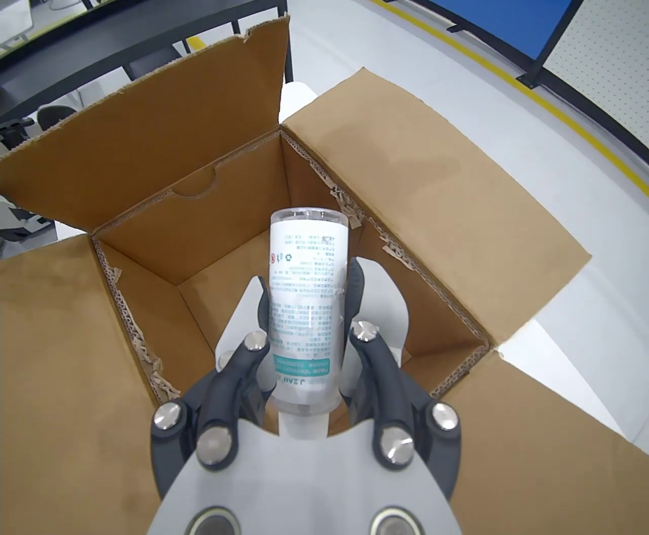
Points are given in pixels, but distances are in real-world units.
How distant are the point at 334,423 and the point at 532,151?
1.74 m

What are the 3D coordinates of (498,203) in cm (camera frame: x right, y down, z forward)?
(16.2, -5.5, 21.3)

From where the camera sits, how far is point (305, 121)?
0.877 ft

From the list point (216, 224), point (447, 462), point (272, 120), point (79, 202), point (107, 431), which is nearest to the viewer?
point (447, 462)

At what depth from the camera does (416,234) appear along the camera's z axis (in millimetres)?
214

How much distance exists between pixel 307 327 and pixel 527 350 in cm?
37.5

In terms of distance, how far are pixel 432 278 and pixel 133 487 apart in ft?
0.84

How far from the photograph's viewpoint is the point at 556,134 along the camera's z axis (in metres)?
1.32

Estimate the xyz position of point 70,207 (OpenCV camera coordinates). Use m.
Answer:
(-0.212, -0.050, 0.195)

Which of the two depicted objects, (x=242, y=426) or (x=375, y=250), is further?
(x=375, y=250)

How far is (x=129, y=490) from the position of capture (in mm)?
139

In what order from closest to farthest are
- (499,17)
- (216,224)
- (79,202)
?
1. (79,202)
2. (216,224)
3. (499,17)

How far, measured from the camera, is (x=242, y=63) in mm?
184

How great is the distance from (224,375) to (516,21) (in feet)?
7.96

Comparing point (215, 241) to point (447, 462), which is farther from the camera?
point (215, 241)

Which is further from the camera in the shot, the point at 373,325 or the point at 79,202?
the point at 79,202

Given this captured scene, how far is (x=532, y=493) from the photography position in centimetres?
10.8

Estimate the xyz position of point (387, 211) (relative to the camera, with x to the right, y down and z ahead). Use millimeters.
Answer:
(62, -49, 223)

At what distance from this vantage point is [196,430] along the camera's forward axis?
0.200 feet

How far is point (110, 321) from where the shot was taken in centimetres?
18.8

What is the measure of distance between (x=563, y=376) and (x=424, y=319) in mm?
246

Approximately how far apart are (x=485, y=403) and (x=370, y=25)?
8.120ft

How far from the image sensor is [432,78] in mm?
1486
